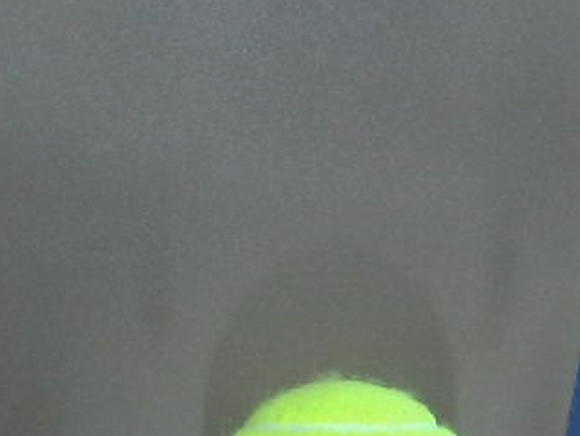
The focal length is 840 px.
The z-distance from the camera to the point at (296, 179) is 230 millimetres.
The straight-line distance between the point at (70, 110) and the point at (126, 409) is 81 millimetres.
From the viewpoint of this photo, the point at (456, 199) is 236 millimetres away.
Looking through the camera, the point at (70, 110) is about 223 millimetres away.
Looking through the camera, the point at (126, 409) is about 225 millimetres away.
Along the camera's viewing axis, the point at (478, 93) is 236 millimetres out.
